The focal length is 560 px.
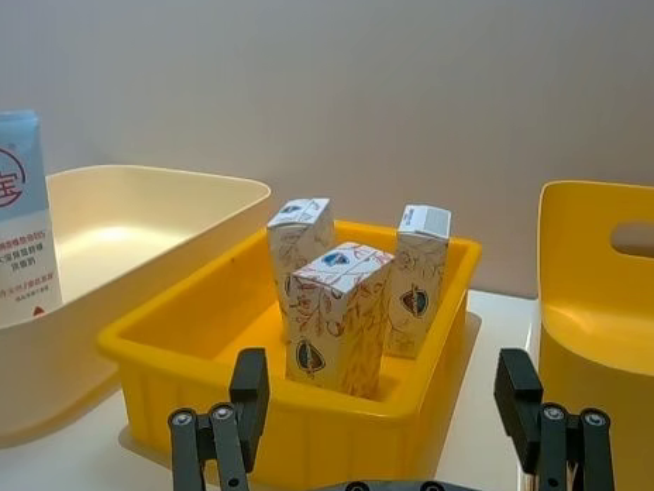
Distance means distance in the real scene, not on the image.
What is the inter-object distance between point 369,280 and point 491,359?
162 mm

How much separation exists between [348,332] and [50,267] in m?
0.238

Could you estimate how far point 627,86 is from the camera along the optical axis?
1.389 ft

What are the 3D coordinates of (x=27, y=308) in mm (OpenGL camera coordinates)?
(-210, -44, -394)

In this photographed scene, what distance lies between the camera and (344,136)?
529 millimetres

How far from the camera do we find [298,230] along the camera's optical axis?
0.379m

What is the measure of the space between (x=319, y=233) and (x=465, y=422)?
15.9cm

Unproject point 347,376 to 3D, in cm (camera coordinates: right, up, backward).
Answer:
(1.2, -7.5, -31.9)

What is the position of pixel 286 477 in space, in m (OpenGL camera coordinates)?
(-0.021, -0.121, -0.288)

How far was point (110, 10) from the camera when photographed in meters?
0.583

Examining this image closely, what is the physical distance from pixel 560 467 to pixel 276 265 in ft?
0.912

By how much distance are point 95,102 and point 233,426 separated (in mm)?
580

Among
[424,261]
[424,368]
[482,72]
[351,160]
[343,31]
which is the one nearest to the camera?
[424,368]

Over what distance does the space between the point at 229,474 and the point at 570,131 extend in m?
0.415

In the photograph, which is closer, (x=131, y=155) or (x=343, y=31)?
(x=343, y=31)

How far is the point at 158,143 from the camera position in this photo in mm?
620

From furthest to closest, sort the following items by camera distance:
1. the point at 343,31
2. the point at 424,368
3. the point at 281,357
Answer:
the point at 343,31 > the point at 281,357 > the point at 424,368

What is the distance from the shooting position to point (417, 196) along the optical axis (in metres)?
0.522

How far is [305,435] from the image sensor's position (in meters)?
0.267

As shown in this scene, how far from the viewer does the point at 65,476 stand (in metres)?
0.305

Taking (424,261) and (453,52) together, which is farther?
(453,52)

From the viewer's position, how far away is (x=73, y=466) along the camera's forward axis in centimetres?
31.2
